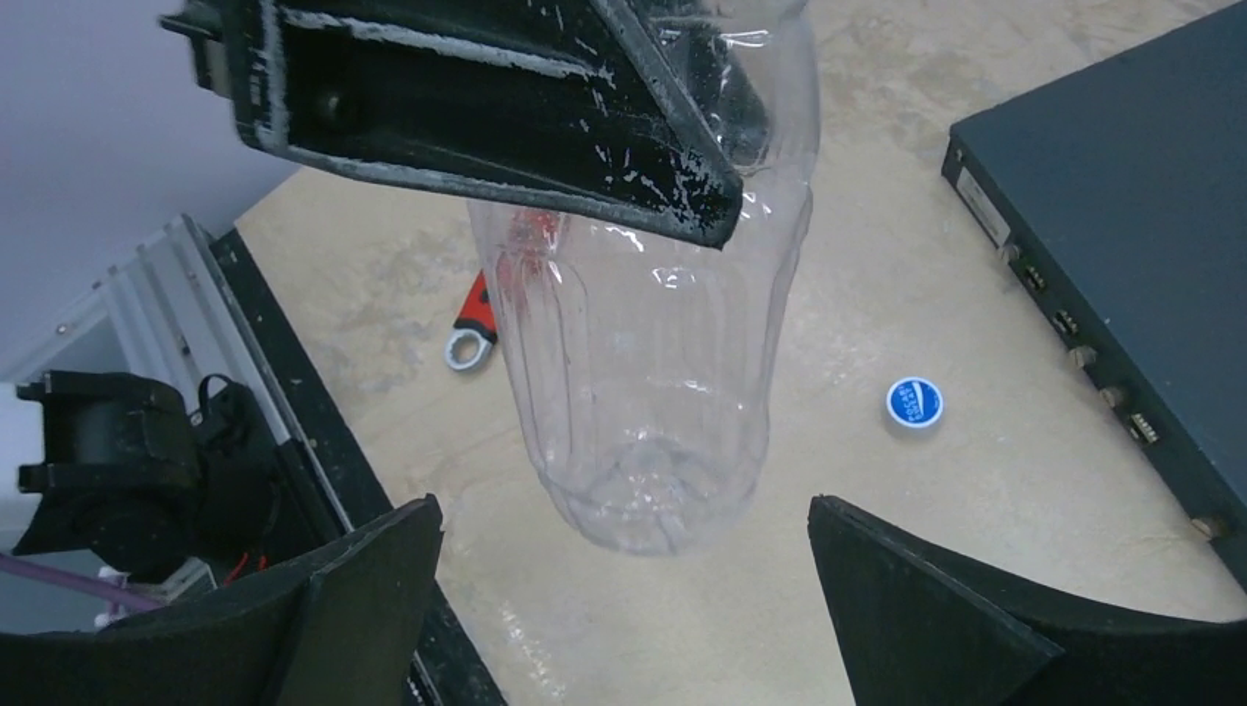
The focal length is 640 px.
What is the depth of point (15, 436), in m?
0.29
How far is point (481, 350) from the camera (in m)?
0.43
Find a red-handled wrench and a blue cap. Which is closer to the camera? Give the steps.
Red-handled wrench: pixel (474, 322), depth ~ 43.2 cm
Blue cap: pixel (915, 400), depth ~ 34.3 cm
Comparison: 34.3 < 43.2
Closer to the camera: blue cap
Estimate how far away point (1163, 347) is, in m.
0.30
